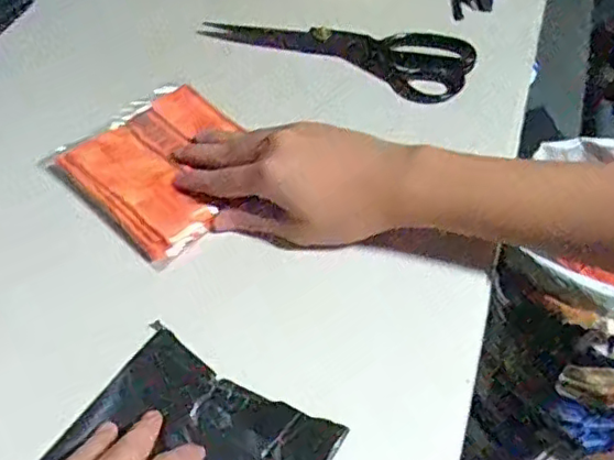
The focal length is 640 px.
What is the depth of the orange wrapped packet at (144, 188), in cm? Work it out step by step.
Edge pixels: (84, 138), (194, 244)
Physical size ≈ 11.5 cm
Size in the image = √((194 − 84)² + (244 − 138)²) = 153 px
Distance from the camera = focal length × physical size ÷ size in the image = 640 × 11.5 ÷ 153 = 48.1 cm
